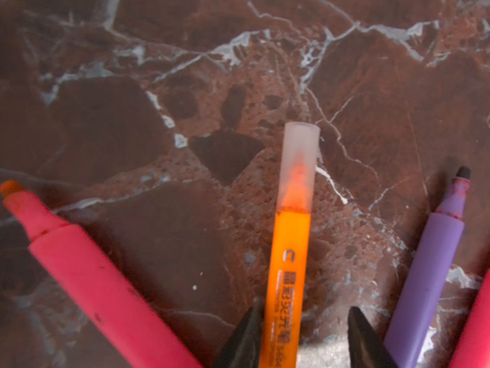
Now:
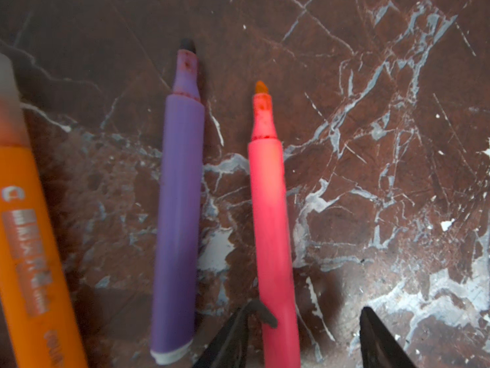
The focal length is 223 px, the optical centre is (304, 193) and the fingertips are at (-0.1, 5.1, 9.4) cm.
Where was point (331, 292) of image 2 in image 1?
out of view
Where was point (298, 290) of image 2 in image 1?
out of view
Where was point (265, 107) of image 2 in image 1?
out of view
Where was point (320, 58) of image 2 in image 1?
out of view
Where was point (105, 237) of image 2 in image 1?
[343, 301]
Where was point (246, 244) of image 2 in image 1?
[443, 347]
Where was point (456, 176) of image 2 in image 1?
out of view
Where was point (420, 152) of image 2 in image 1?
out of view
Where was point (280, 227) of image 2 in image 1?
out of view
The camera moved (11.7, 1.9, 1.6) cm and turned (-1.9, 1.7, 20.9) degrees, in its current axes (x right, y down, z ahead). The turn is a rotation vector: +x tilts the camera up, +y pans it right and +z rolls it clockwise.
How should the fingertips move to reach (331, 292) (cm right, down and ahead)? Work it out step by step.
In image 1: out of view, so can't triangulate
Estimated depth ≈ 10.9 cm
Right of the camera ≈ 1.3 cm
Down from the camera ≈ 4.5 cm
From the fingertips = (right, down, depth) − fingertips = (1.3, 4.5, 10.9) − (-0.1, 5.1, 9.4) = (1.4, -0.6, 1.5) cm
Between the fingers? no
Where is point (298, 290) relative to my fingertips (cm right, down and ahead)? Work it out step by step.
In image 1: out of view, so can't triangulate
Estimated depth ≈ 10.6 cm
Right of the camera ≈ -0.3 cm
Down from the camera ≈ 4.3 cm
From the fingertips = (right, down, depth) − fingertips = (-0.3, 4.3, 10.6) − (-0.1, 5.1, 9.4) = (-0.2, -0.8, 1.2) cm
Between the fingers? maybe
